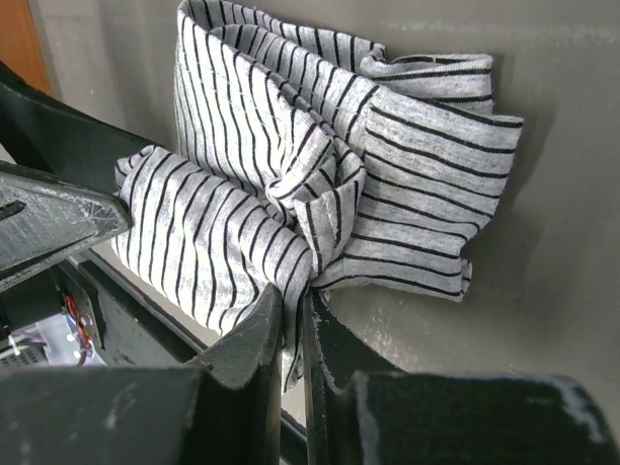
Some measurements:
From the viewpoint of this shot, is the surface at (x=608, y=89) under 5 cm away? Yes or no?
No

Find the distance between the shorts at (x=316, y=162) and the camera. Tell me briefly.
Estimated at 11.2 cm.

How far is the surface at (x=127, y=147) to the shorts at (x=316, y=162)? Tell me briefly.
Just about 12.4 cm.

Estimate how far from the lens the surface at (x=169, y=253) is. Answer in a sentence.
It's 14.6 cm away.

